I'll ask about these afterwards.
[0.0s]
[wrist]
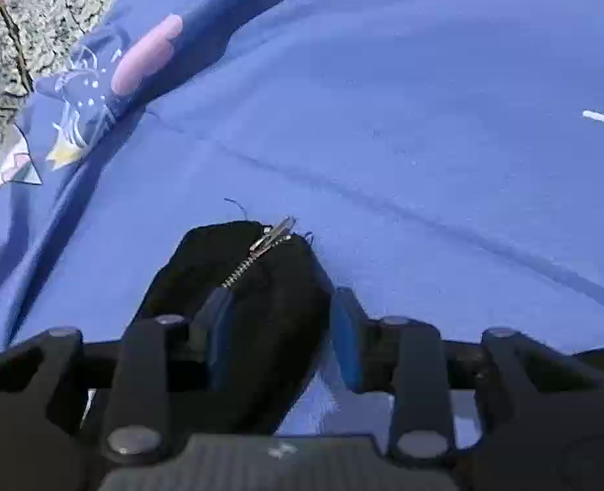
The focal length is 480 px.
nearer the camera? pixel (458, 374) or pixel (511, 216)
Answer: Pixel (458, 374).
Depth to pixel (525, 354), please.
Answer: 8.1 centimeters.
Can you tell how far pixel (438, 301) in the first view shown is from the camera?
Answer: 19.2 centimeters.
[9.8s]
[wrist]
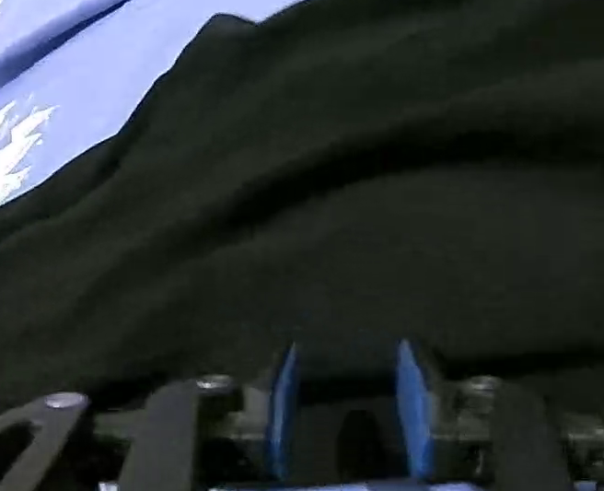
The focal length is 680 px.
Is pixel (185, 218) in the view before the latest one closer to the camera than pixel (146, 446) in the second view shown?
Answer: Nope.
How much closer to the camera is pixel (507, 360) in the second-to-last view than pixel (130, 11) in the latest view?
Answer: 53.6 centimeters.
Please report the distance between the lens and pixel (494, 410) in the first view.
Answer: 7.1 centimeters.
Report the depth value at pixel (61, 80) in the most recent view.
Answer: 61.7 centimeters.
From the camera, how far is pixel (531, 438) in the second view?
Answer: 7.7 centimeters.
